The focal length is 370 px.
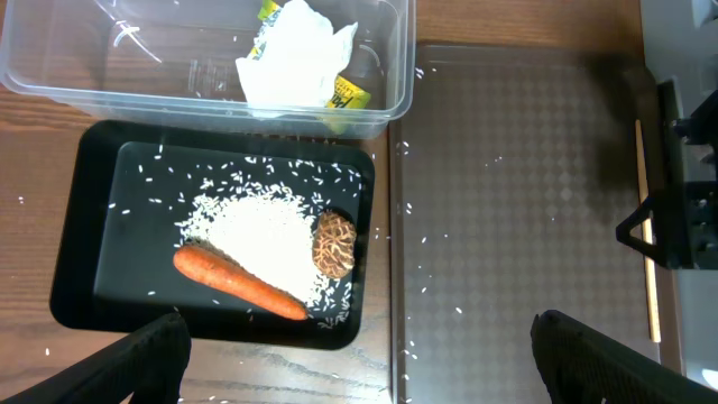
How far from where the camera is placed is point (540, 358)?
0.306ft

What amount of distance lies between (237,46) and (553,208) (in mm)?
380

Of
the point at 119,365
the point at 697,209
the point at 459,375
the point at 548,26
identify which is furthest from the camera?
the point at 548,26

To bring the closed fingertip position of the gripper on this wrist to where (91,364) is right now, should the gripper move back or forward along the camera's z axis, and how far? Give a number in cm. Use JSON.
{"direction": "back", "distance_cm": 2.9}

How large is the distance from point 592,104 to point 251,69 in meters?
0.368

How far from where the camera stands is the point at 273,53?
0.334m

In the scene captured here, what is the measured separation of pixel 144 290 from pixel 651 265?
52.1 cm

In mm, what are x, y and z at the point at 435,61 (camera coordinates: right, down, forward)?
(82, -155, 399)

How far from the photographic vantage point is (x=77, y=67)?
34.6 centimetres

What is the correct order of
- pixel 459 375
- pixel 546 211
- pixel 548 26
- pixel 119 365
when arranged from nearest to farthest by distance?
pixel 119 365
pixel 459 375
pixel 546 211
pixel 548 26

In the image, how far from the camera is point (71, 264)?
33.2cm

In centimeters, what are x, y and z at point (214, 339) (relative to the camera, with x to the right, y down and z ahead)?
(-13.7, 12.8, 33.8)

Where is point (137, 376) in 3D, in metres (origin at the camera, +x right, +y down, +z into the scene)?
(-0.046, 0.036, 0.074)

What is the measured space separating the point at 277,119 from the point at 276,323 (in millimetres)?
196

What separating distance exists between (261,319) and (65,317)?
17.3 centimetres

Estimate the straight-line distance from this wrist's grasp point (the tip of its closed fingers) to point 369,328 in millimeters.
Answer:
284

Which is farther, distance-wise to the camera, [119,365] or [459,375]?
[459,375]

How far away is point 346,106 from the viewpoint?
0.382 metres

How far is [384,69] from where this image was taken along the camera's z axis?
0.390 m

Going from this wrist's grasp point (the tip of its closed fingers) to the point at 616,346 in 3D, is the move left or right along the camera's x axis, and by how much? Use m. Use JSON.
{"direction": "right", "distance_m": 0.052}

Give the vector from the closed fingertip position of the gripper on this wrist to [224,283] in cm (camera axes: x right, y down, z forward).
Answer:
(-12.6, 4.1, 24.2)

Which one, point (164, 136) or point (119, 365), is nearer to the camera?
point (119, 365)

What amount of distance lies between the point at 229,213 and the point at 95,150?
0.136 m

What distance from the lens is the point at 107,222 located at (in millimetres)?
357

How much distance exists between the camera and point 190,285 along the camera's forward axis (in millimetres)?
355

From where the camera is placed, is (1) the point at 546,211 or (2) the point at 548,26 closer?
(1) the point at 546,211

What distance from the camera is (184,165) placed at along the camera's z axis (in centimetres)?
36.9
